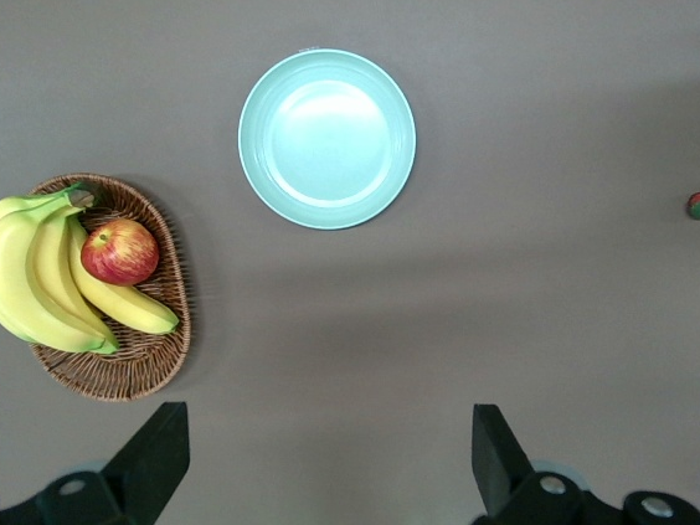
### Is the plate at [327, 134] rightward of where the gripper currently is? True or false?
False.

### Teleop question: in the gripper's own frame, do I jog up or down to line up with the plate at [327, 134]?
Up.

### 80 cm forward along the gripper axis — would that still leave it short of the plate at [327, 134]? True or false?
False.

